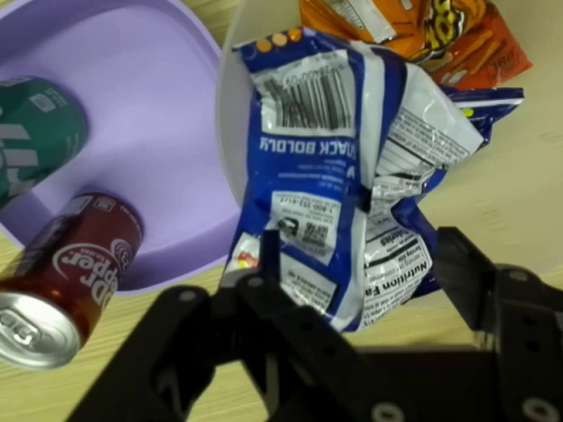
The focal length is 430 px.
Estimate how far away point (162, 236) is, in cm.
31.3
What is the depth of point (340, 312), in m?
0.152
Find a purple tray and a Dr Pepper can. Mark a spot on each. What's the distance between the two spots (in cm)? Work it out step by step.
Purple tray: at (135, 117), depth ≈ 27.1 cm
Dr Pepper can: at (90, 251), depth ≈ 24.3 cm
Gap across the image ≈ 8.4 cm
Depth gap = 27.1 - 24.3 = 2.8 cm
Distance = sqrt(gap across the image^2 + depth gap^2) = sqrt(8.4^2 + 2.8^2) = 8.9 cm
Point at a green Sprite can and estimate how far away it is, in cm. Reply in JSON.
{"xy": [27, 140], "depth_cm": 20.9}
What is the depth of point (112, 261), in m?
0.256
